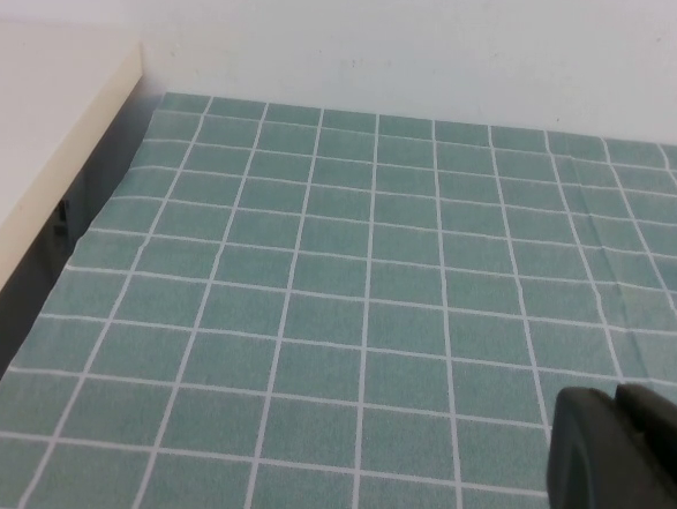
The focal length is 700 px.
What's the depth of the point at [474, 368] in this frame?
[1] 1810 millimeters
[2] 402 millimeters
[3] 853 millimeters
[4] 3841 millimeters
[2] 402 millimeters
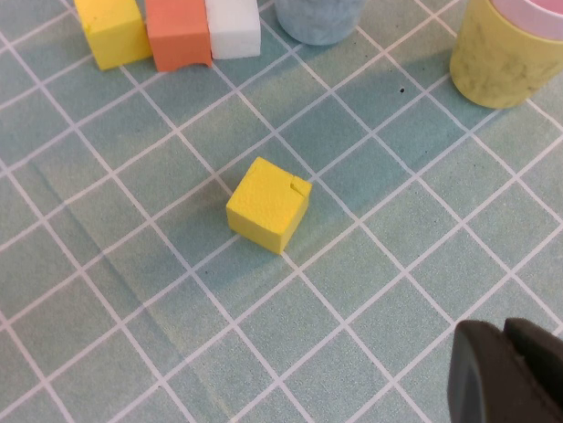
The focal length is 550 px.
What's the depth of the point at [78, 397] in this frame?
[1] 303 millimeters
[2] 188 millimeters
[1] 303 millimeters
